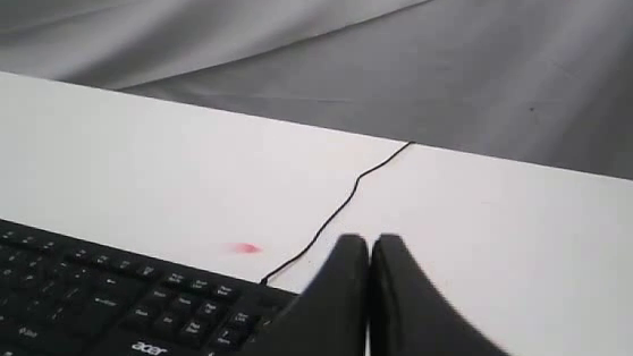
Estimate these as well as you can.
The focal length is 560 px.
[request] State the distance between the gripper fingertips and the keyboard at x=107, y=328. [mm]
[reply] I'd put it at 310 mm.
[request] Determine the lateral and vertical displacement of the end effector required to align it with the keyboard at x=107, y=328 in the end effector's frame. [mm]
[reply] Go 165 mm to the left and 165 mm down.
